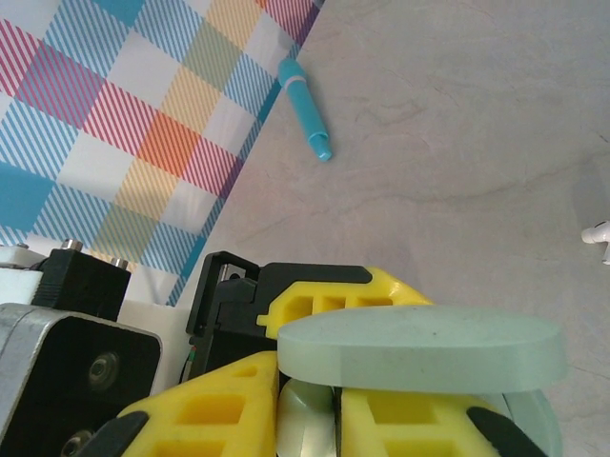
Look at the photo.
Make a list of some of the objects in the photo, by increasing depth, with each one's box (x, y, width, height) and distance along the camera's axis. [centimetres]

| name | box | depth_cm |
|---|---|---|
| white plastic object | [278, 306, 289, 88] | 6.2 |
| white plastic object | [276, 379, 60, 78] | 7.9 |
| white plastic object | [117, 300, 74, 94] | 13.8 |
| white plastic object | [581, 221, 29, 44] | 28.6 |
| checkered cloth | [0, 0, 319, 305] | 60.8 |
| blue marker | [278, 58, 54, 103] | 61.4 |

